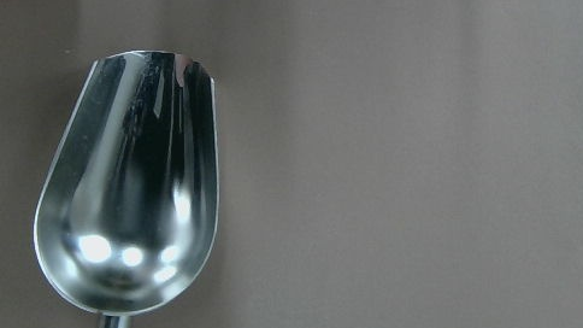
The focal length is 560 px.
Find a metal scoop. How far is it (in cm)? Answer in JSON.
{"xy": [125, 222], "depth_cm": 30.5}
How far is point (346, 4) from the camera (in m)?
0.35
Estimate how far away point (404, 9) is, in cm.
35.0
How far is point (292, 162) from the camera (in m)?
0.35
